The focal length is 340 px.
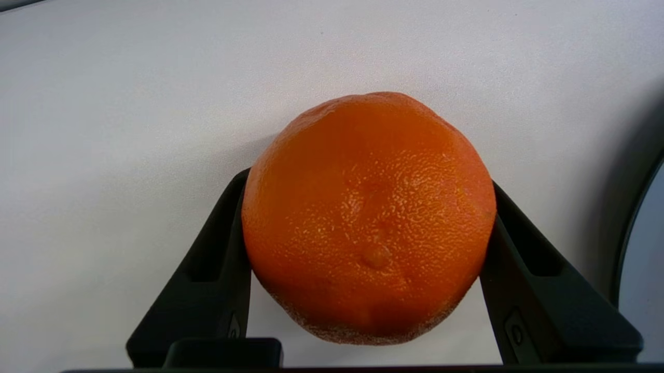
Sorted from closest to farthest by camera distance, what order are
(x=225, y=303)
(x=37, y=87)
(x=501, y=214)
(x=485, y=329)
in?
1. (x=225, y=303)
2. (x=501, y=214)
3. (x=37, y=87)
4. (x=485, y=329)

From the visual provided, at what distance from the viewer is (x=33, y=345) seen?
0.139 meters

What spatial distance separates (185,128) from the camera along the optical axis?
0.443ft

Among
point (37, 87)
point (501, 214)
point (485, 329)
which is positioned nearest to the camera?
point (501, 214)

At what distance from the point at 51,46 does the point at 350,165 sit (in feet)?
0.442

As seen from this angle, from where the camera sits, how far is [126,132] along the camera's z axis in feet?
0.437

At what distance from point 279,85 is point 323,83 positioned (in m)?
0.018

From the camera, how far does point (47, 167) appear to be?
13.2 centimetres

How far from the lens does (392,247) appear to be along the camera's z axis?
7.1 centimetres

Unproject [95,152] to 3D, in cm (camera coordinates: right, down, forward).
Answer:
(-9.7, -1.5, 13.3)

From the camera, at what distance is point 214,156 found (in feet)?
0.451

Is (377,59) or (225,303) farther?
(377,59)

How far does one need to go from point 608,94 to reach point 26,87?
245 mm

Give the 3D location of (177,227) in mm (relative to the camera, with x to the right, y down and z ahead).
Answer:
(-66, 15, 139)

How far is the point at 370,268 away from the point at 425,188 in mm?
21

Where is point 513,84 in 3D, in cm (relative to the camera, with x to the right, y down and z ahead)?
(7.8, -4.7, 14.7)

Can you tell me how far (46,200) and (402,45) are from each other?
15.8 centimetres

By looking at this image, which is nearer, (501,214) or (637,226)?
(501,214)

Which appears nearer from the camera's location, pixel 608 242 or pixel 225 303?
pixel 225 303

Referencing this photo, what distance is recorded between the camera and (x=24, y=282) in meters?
0.136

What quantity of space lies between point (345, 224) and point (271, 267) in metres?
0.021

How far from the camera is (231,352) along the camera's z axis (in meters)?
0.057

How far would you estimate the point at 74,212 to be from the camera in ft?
0.441
